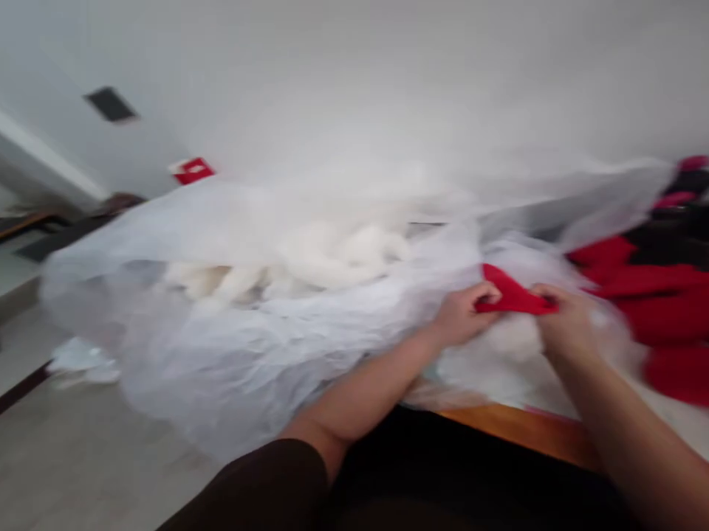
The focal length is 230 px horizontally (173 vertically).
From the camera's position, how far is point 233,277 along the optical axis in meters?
0.436

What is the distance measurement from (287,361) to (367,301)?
0.174 meters

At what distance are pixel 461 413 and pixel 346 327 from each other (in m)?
0.197

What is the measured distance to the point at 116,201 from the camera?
1268 millimetres

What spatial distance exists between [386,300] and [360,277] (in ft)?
0.201

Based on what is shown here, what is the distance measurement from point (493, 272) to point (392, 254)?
5.91 inches

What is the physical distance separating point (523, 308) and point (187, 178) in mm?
987

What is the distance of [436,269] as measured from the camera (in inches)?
15.57

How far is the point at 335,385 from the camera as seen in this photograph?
0.345 m

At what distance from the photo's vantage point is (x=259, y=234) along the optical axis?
45.7cm

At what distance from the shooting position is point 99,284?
0.427 metres

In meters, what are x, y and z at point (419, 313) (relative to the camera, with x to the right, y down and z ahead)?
(0.094, 0.094, 0.348)

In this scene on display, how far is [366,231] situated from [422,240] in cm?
12.7

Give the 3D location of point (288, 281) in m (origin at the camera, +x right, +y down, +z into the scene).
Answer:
(-0.124, 0.040, 0.431)

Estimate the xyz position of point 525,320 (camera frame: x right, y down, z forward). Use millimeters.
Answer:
(194, 84, 277)

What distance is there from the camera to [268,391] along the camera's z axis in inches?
13.33

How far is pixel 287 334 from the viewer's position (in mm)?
372

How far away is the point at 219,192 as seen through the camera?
0.459 m
